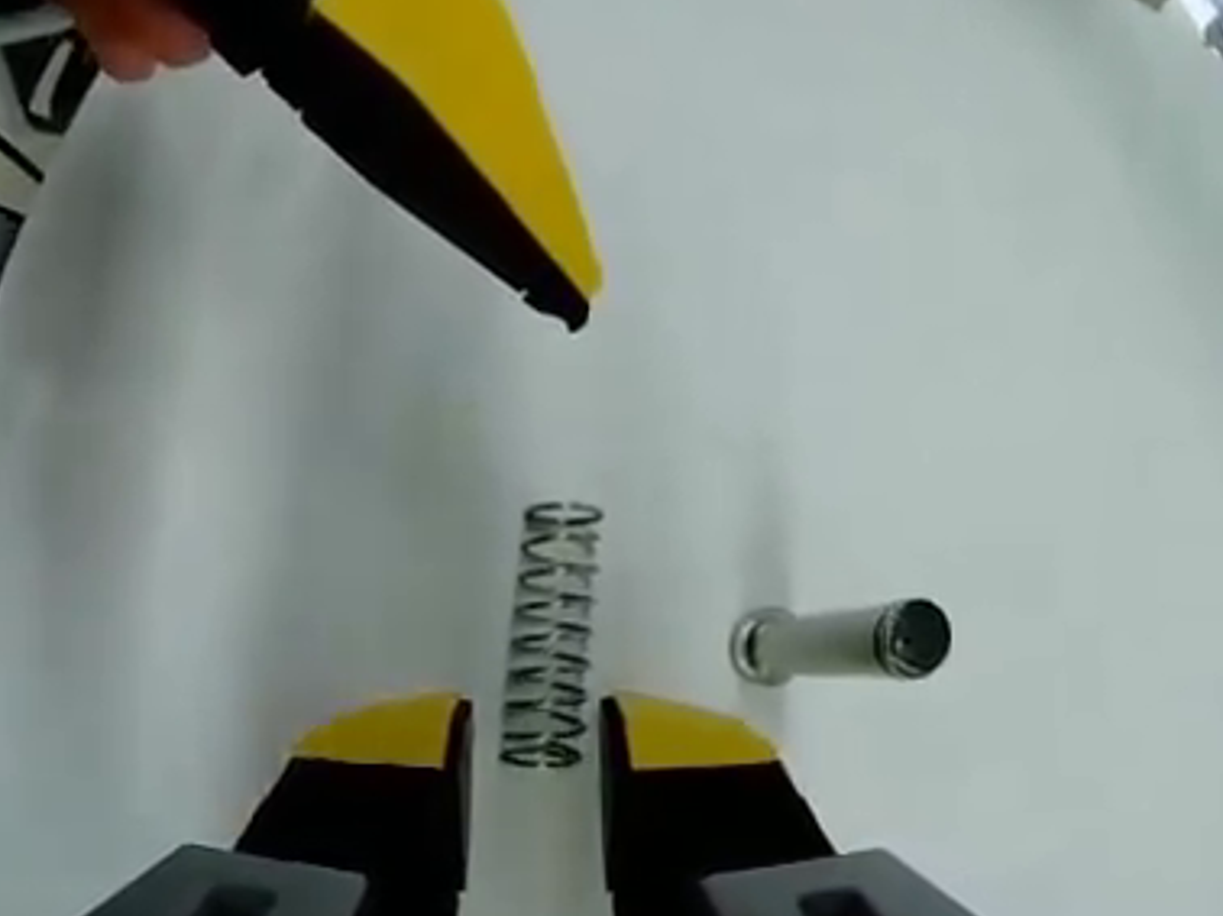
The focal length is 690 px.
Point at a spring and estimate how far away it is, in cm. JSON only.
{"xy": [561, 529], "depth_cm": 13.4}
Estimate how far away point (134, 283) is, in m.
0.158
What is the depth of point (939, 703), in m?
0.125
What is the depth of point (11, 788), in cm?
11.0
